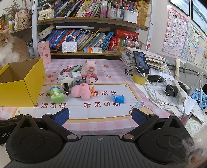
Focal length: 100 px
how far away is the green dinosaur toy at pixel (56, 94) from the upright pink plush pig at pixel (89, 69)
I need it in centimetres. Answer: 19.4 cm
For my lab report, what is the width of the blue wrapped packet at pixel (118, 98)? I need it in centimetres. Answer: 3.0 cm
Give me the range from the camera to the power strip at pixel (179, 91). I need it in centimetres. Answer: 36.3 cm
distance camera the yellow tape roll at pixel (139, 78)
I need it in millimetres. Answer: 476 mm
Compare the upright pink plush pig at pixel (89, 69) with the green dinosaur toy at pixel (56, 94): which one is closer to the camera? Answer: The green dinosaur toy
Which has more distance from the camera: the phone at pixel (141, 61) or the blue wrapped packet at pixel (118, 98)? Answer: The phone
